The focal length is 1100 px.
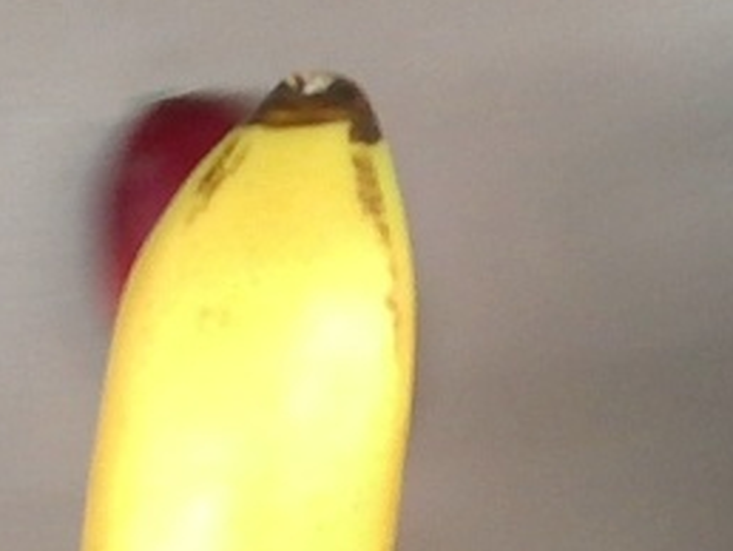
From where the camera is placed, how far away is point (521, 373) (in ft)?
1.151

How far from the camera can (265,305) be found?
4.50 inches

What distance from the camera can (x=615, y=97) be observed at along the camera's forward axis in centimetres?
34.2

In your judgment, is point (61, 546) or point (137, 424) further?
point (61, 546)

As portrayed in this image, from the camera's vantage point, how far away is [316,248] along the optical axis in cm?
11.6

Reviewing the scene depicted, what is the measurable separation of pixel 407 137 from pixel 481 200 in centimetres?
3.0

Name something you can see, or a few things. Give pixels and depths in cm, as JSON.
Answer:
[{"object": "banana", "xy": [234, 521], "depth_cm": 11.3}]

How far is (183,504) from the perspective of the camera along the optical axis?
11.4 centimetres

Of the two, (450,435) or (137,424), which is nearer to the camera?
(137,424)

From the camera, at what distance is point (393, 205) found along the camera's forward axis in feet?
0.406

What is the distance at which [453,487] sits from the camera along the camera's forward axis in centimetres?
35.4

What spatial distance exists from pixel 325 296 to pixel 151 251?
23 mm

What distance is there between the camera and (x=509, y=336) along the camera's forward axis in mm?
349

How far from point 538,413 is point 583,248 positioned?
0.176 ft

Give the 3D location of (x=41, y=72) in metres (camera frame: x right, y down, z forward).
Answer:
(-0.100, -0.062, 0.337)

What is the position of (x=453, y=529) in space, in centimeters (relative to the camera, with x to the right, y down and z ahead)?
(2.8, 8.3, 35.6)

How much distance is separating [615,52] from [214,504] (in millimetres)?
261

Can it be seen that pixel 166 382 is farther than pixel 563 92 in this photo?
No
